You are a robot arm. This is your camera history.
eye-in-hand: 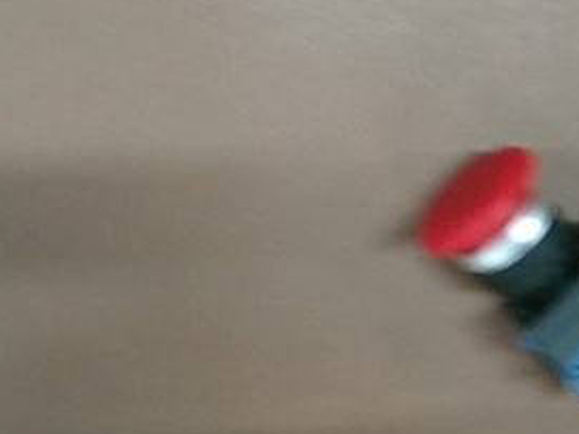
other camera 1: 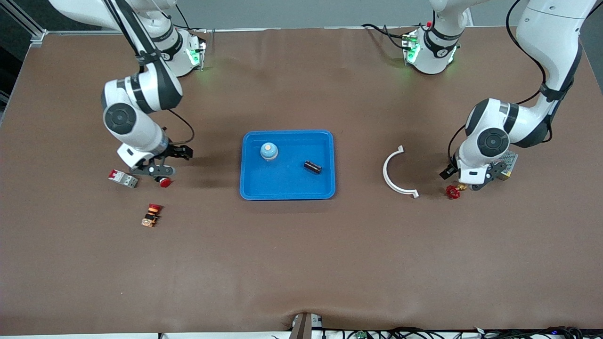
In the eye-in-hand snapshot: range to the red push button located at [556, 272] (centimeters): 21.9
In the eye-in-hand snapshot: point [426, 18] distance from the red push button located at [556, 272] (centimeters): 7.9
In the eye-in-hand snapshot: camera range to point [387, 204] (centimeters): 24.0
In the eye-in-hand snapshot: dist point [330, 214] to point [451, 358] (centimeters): 5.8
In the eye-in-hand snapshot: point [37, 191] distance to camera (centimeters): 23.5
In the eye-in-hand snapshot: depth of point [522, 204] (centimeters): 21.3
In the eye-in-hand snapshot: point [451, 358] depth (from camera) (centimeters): 24.9
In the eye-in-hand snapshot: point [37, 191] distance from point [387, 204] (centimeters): 9.9
